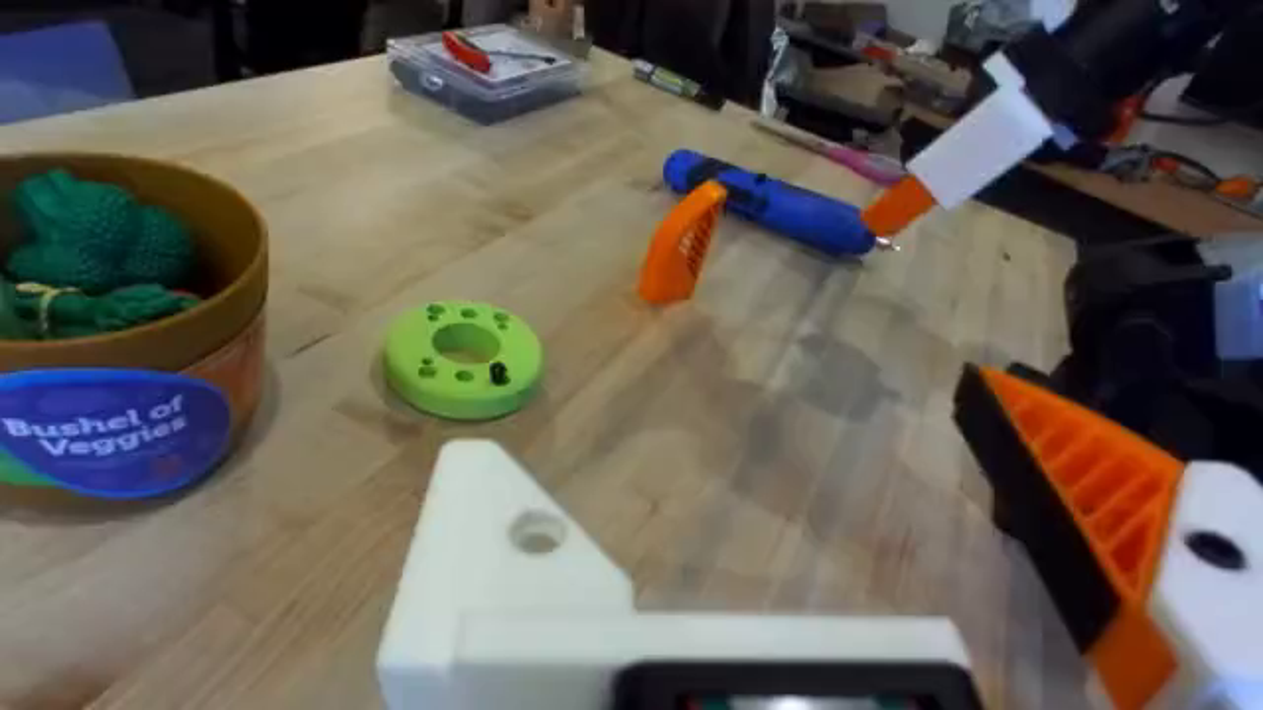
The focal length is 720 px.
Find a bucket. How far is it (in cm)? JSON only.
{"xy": [129, 403], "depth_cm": 25.6}
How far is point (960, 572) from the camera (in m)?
0.39
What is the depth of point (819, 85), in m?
1.49
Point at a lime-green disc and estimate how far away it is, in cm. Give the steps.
Position in the image: (462, 346)
Opposite edges: (385, 360), (541, 360)
Apparent size = 541 - 385 = 156 px
Physical size ≈ 8.4 cm
Distance from the camera = focal length · physical size / apparent size = 720 · 8.4 / 156 = 38.8 cm
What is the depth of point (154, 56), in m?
2.44
